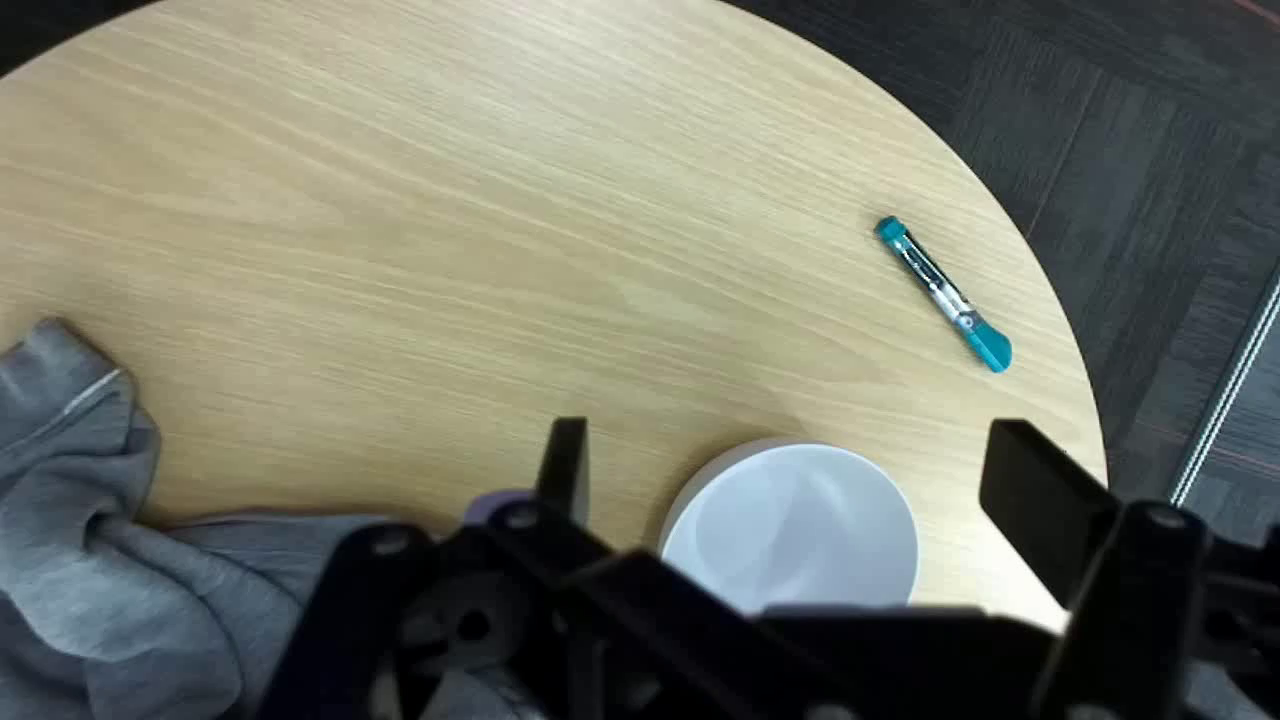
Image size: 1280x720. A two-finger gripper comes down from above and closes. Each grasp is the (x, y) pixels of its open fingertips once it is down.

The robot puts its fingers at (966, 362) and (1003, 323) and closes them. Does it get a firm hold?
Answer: No

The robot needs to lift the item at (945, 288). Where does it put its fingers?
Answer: [[920, 314], [958, 274]]

